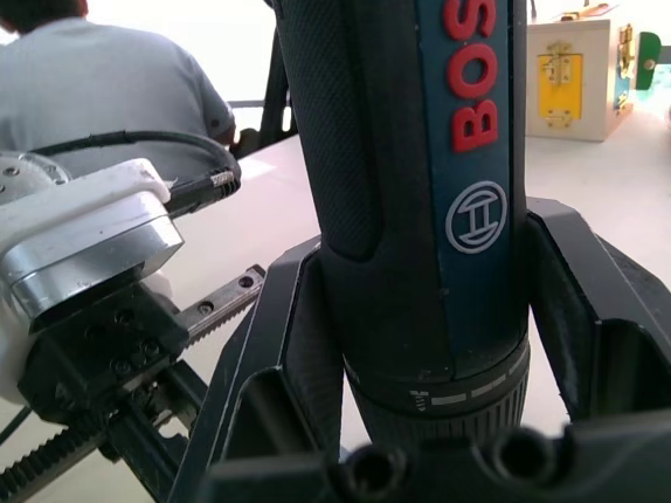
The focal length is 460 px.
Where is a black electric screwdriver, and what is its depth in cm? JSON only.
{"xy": [401, 34], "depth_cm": 5.8}
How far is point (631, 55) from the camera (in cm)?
52.8
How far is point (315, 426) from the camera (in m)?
0.067
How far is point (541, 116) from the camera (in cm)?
52.7
